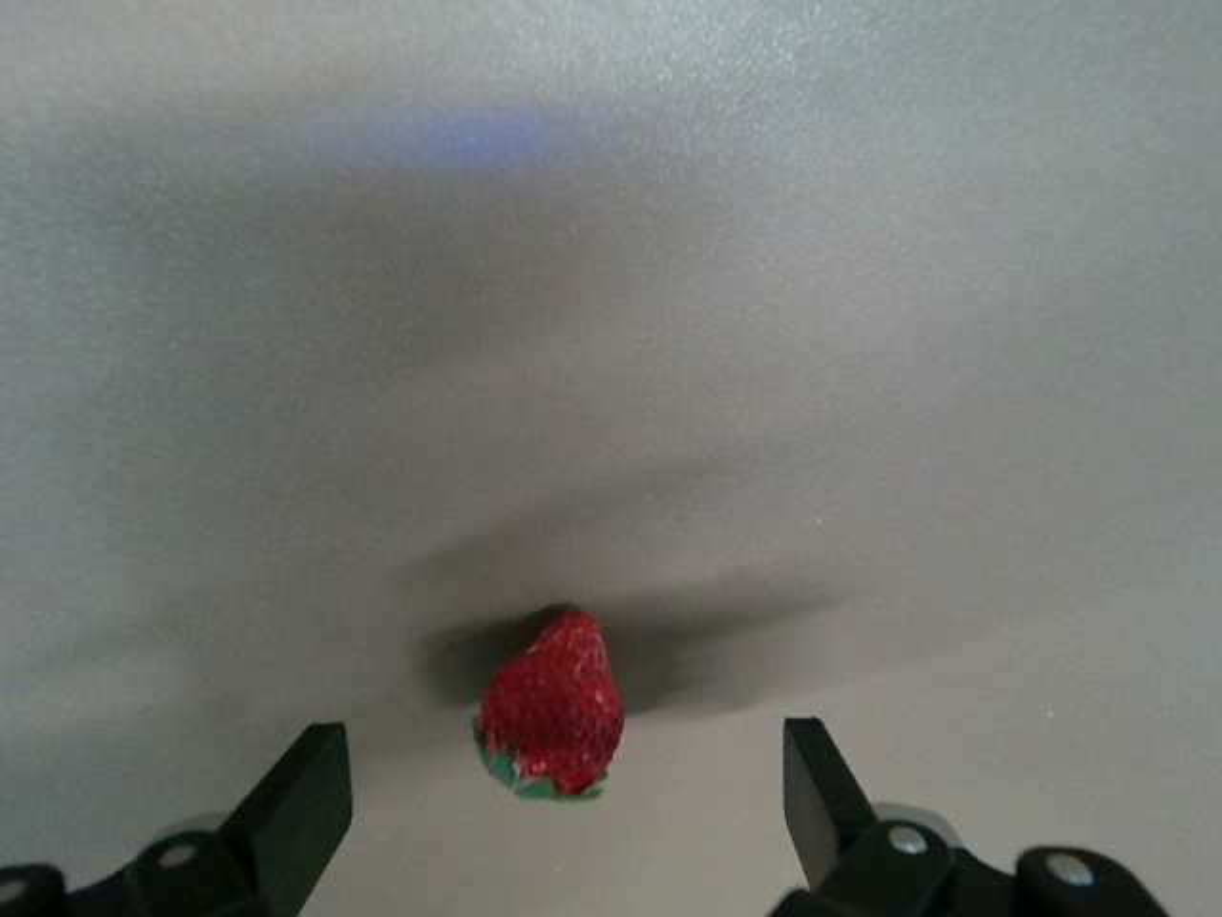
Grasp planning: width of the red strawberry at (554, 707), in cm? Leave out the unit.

2.7

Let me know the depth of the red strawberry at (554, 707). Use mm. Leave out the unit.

146

